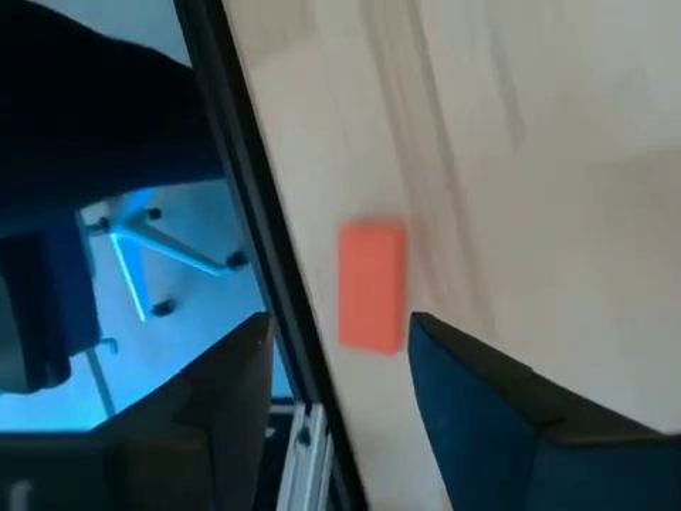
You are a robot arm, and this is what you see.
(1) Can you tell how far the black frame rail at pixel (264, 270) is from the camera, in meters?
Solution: 0.268m
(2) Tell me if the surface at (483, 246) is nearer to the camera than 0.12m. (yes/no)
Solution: no
